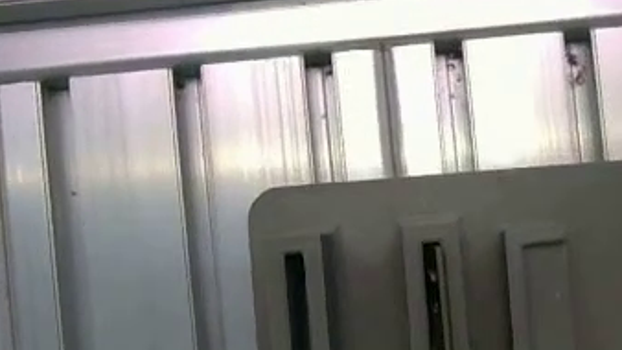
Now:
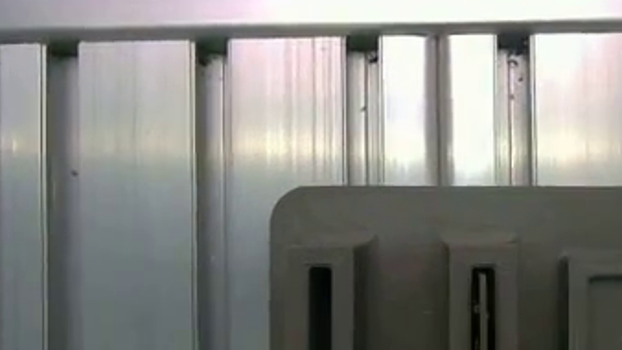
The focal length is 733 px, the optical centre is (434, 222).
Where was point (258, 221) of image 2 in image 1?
[239, 222]
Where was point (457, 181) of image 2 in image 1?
[409, 173]
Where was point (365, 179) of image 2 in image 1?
[330, 178]
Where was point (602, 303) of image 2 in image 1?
[536, 265]
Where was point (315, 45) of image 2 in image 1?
[277, 64]
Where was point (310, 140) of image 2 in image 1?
[279, 149]
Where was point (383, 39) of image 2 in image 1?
[335, 55]
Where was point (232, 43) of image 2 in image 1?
[205, 68]
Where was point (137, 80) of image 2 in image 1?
[123, 107]
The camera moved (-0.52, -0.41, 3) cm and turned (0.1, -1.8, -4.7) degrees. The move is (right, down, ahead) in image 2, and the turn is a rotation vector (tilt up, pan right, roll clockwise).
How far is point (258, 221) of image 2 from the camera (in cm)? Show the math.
Match in image 1: (239, 222)
Lens distortion: small
Without the rotation = (239, 222) rotated by (-0.1, 1.8, 4.7) degrees = (264, 208)
Shift in y = 208 − 221 = -13 px
Pixels from centre = 208 − 222 = -14 px
Depth = (focal length × move down − pixels from centre × move ahead) / shift = (733 × (-0.41) − (-14) × 3) / (-13) = (-300.53 − (-42)) / (-13) = -258.53 / (-13) = 19.9 cm
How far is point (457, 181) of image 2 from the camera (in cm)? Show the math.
Match in image 1: (409, 173)
Lens distortion: small
Without the rotation = (409, 173) rotated by (-0.1, 1.8, 4.7) degrees = (436, 173)
Shift in x = 436 − 457 = -21 px
Pixels from centre = 436 − 434 = 2 px
Depth = (focal length × move right − pixels from centre × move ahead) / shift = (733 × (-0.52) − 2 × 3) / (-21) = (-381.16 − 6) / (-21) = -387.16 / (-21) = 18.4 cm
